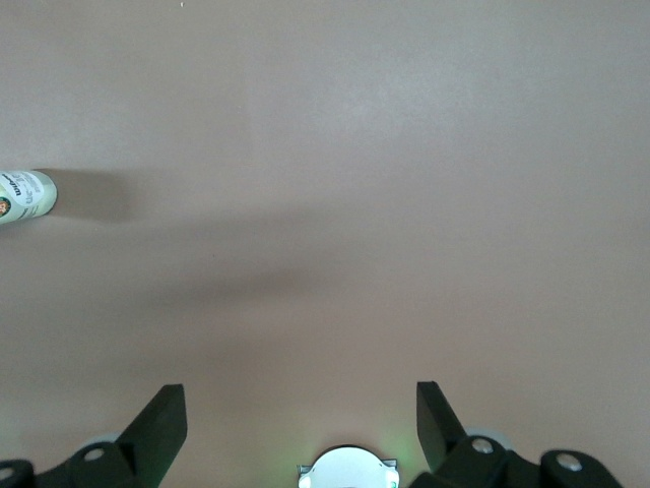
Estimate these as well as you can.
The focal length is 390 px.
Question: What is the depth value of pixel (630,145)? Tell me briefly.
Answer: That's 589 millimetres.

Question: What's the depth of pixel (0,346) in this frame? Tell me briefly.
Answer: Maybe 682 millimetres.

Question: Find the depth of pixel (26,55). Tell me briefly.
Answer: I'd say 570 millimetres.

